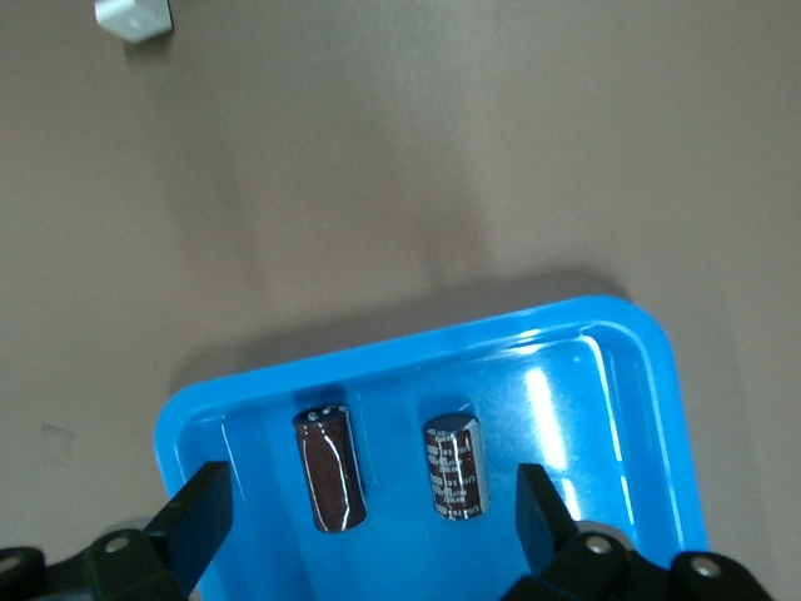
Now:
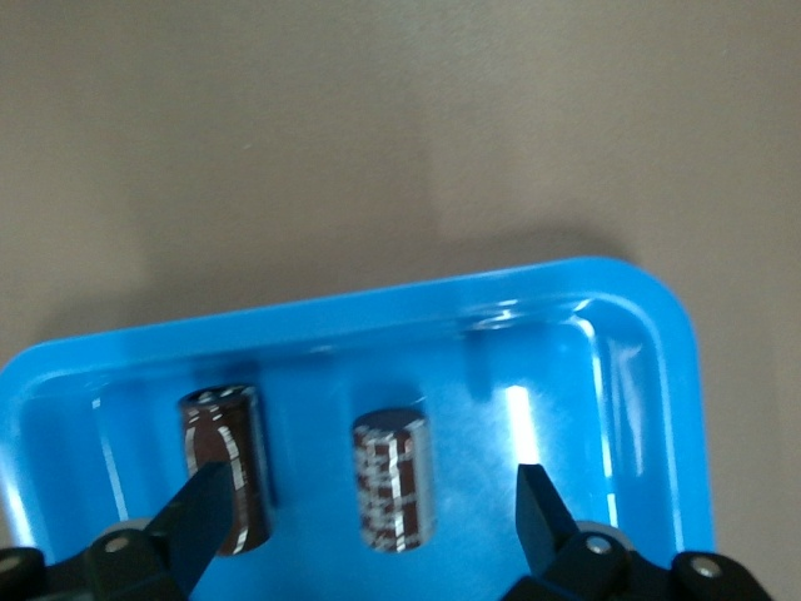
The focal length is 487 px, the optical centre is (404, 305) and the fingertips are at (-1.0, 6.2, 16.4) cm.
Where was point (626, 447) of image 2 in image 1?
[630, 433]
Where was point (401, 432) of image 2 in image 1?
[460, 431]
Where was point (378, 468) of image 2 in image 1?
[446, 459]
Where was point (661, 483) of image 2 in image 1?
[658, 463]
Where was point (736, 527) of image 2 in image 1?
[720, 490]
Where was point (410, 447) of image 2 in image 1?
[469, 442]
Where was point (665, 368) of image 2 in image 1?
[651, 373]
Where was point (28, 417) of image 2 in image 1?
[181, 442]
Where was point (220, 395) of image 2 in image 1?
[323, 413]
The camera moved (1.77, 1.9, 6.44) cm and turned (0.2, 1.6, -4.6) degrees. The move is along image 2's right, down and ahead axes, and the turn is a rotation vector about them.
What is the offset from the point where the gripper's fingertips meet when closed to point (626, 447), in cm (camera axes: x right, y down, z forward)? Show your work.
Same point in image 1: (630, 433)
Lens distortion: small
With the camera's turn undone = (630, 433) rotated by (-0.2, -1.6, 4.6) degrees = (603, 450)
Disparity in x = 603 - 626 = -23 px
Pixels from centre = 603 - 404 = 199 px
Depth = (focal length * move right - pixels from centre * move ahead) / disparity = (487 * 1.77 - 199 * 6.44) / (-23) = (861.99 - 1281.56) / (-23) = -419.57 / (-23) = 18.2 cm
Right of the camera = (x - centre x) * depth / focal length = (626 - 404) * 18.2 / 487 = 8.3 cm
Down from the camera = (y - centre y) * depth / focal length = (447 - 305) * 18.2 / 487 = 5.3 cm
Offset = (right, down, depth) - fingertips = (8.3, 5.3, 18.2) - (-1.0, 6.2, 16.4) = (9.3, -0.9, 1.8) cm
Between the fingers? no
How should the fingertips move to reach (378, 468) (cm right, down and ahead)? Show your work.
Same point in image 1: (446, 459)
Lens distortion: small
With the camera's turn undone = (446, 459) rotated by (-0.2, -1.6, 4.6) degrees = (420, 463)
Disparity in x = 420 - 378 = 42 px
Pixels from centre = 420 - 404 = 16 px
Depth = (focal length * move right - pixels from centre * move ahead) / disparity = (487 * 1.77 - 16 * 6.44) / 42 = (861.99 - 103.04) / 42 = 758.95 / 42 = 18.1 cm
Right of the camera = (x - centre x) * depth / focal length = (378 - 404) * 18.1 / 487 = -1.0 cm
Down from the camera = (y - centre y) * depth / focal length = (468 - 305) * 18.1 / 487 = 6.1 cm
Offset = (right, down, depth) - fingertips = (-1.0, 6.1, 18.1) - (-1.0, 6.2, 16.4) = (0.0, -0.1, 1.7) cm
Between the fingers? no
